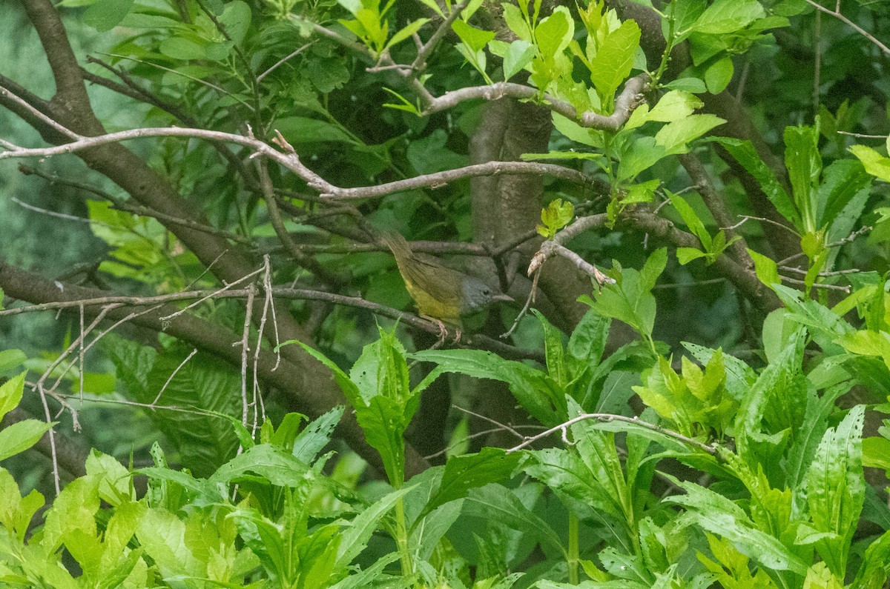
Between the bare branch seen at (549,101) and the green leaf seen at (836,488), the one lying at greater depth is the bare branch.
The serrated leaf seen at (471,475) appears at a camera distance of 1.062 m.
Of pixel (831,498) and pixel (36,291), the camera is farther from pixel (36,291).
